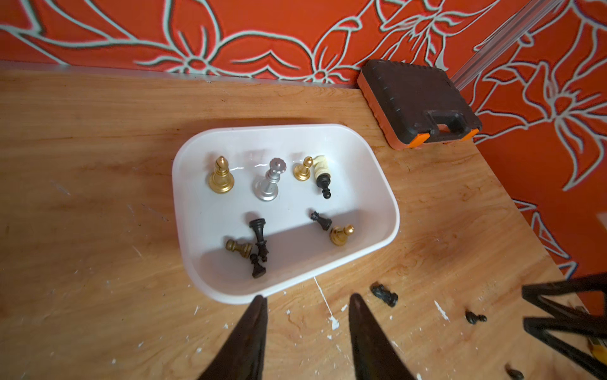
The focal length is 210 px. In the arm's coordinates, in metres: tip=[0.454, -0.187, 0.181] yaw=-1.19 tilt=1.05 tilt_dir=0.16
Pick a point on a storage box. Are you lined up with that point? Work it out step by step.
Storage box: pixel (296, 250)
Spot straight below the gripper: (253, 314)
Offset right in the image ≈ 0.043 m
Offset up in the image ≈ 0.066 m
Image right, in the arm's axes = (cos(yaw), sin(yaw)) = (cos(-1.19), sin(-1.19)) = (0.372, -0.928)
Image up, in the arm's axes = (-sin(yaw), cos(yaw)) = (0.928, 0.372)
Move = offset right × image right + offset up × image up = 0.043 × (0.372, -0.928) + 0.066 × (0.928, 0.372) = (0.077, -0.015) m
Target = tip + move = (0.454, -0.187) + (0.077, -0.015) = (0.531, -0.202) m
Length of the move = √(0.077² + (-0.015)²) = 0.078 m
Lined up (within 0.02 m)? 0.078 ≥ 0.02, so no
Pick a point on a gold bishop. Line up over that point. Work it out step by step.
Gold bishop: pixel (220, 177)
Spot straight below the gripper: (253, 314)
Offset right in the image ≈ -0.058 m
Offset up in the image ≈ 0.127 m
Image right, in the arm's axes = (cos(yaw), sin(yaw)) = (cos(-1.19), sin(-1.19)) = (0.372, -0.928)
Image up, in the arm's axes = (-sin(yaw), cos(yaw)) = (0.928, 0.372)
Move = offset right × image right + offset up × image up = -0.058 × (0.372, -0.928) + 0.127 × (0.928, 0.372) = (0.096, 0.101) m
Target = tip + move = (0.454, -0.187) + (0.096, 0.101) = (0.550, -0.086) m
Length of the move = √(0.096² + 0.101²) = 0.139 m
Lined up to begin with (within 0.02 m)? 0.139 ≥ 0.02, so no
